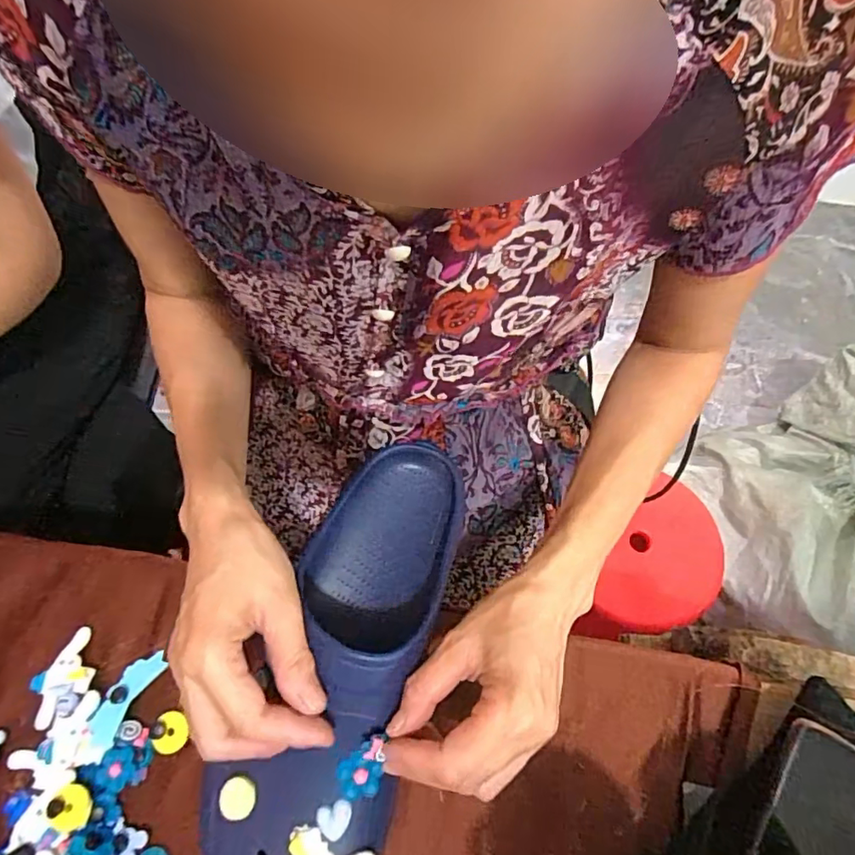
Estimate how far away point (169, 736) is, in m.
0.355
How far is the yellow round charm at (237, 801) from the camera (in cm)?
30.2
